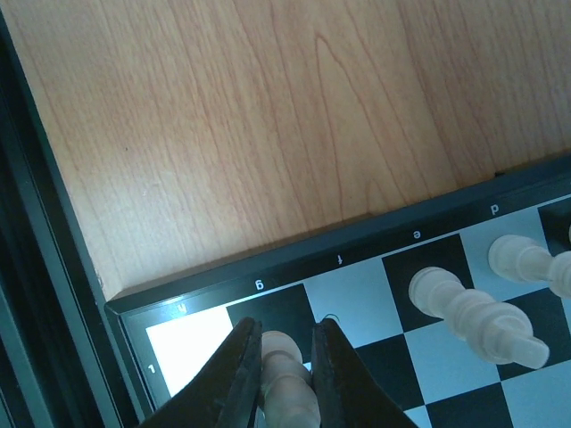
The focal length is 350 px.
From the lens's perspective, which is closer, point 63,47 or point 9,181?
point 63,47

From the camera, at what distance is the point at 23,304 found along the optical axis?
0.530 feet

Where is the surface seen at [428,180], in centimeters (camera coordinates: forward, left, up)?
(14.9, -6.1, 1.4)

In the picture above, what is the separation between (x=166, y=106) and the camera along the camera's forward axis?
14.5cm

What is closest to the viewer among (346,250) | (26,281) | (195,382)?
(195,382)

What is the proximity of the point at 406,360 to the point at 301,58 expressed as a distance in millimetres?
130

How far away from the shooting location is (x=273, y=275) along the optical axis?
135mm

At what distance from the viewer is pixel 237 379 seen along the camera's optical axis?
0.211 feet

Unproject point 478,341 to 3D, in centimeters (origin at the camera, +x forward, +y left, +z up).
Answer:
(9.1, -5.1, -3.4)

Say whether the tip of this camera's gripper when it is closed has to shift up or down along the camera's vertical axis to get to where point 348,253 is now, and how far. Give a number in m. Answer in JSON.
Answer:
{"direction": "up", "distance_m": 0.018}

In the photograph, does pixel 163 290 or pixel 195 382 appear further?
pixel 163 290

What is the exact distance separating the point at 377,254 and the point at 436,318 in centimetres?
3.5

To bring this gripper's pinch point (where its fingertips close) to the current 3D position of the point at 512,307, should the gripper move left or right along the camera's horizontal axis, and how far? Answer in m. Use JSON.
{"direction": "right", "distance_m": 0.059}

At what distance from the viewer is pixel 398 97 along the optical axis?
0.146 metres

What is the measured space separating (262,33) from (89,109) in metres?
0.079

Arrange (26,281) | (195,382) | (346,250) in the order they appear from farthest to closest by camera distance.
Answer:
(26,281), (346,250), (195,382)

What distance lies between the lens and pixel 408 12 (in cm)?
14.3

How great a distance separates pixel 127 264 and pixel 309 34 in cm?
12.4

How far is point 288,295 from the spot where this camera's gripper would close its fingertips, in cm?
4.0

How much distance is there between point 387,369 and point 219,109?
0.126 metres

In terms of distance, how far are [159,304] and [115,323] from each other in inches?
0.75

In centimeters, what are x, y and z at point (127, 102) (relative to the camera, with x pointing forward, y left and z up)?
(14.5, 6.6, 4.6)

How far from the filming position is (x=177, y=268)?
0.151 m

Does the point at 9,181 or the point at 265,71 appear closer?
the point at 265,71

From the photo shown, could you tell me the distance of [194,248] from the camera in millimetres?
150

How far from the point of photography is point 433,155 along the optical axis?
0.148m

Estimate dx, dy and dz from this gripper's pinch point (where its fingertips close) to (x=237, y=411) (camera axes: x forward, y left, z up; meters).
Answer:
(-0.029, 0.010, -0.004)
